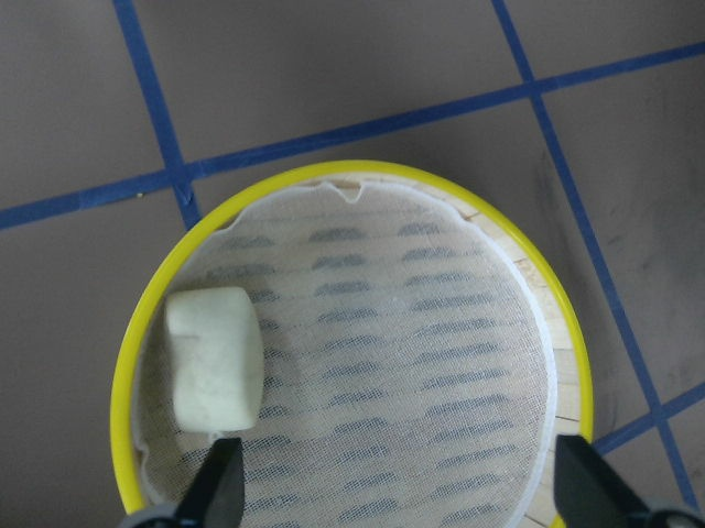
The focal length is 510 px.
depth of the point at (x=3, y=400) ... 238mm
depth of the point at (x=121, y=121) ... 271mm
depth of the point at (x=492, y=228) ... 264mm
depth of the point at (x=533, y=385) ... 280mm
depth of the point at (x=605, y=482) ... 118mm
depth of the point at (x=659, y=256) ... 358mm
